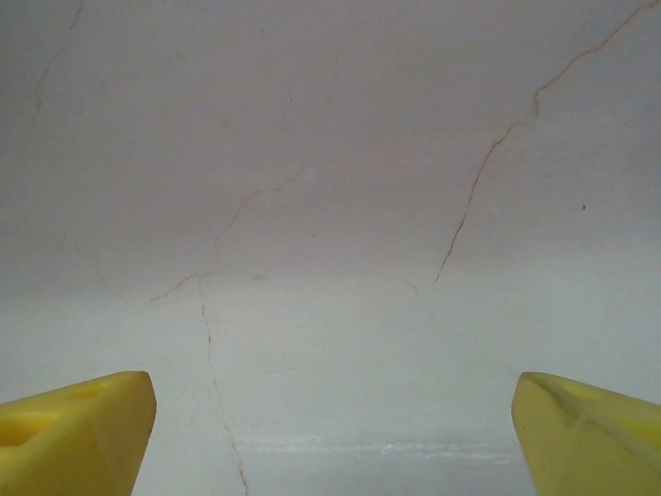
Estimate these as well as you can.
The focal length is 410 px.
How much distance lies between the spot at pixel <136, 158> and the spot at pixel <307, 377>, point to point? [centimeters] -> 15
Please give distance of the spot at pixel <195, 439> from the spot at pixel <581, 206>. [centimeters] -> 22
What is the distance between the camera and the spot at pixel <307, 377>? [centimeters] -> 20
